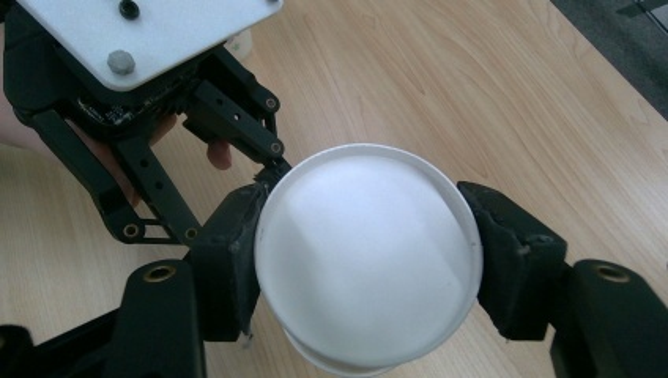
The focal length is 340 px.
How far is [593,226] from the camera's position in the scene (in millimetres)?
286

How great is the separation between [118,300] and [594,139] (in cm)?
43.0

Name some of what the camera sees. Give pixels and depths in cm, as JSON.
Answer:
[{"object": "top cup", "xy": [366, 254], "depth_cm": 8.1}]

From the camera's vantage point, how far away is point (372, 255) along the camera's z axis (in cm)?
8.1

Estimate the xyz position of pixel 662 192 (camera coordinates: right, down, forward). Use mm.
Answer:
(287, 4, 297)

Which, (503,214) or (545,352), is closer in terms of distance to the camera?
(503,214)

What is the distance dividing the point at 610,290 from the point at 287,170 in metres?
0.134

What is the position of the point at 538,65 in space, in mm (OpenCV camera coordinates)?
(206, -124, 342)

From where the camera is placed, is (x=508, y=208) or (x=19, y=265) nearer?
(x=508, y=208)

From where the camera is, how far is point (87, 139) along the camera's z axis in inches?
5.16

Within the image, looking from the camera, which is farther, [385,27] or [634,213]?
[385,27]

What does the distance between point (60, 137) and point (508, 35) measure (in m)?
0.391

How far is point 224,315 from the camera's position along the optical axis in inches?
2.81

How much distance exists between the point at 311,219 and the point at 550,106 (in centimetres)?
33.5

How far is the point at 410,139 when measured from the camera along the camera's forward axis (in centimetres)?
31.1

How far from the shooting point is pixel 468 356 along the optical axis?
0.251 m

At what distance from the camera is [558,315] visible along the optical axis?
0.229 feet

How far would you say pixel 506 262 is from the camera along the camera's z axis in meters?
0.073
